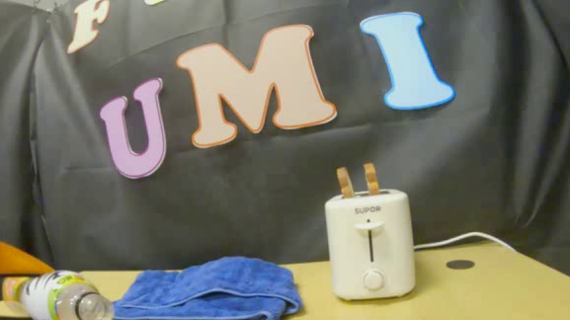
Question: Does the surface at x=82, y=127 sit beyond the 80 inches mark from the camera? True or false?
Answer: False.

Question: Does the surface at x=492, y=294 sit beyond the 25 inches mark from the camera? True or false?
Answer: False.

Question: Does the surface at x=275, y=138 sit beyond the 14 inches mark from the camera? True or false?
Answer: True.

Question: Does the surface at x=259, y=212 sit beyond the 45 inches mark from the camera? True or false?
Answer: False.

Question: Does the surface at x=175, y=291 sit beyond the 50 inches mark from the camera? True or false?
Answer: False.

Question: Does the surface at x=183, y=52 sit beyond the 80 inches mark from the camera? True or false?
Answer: False.

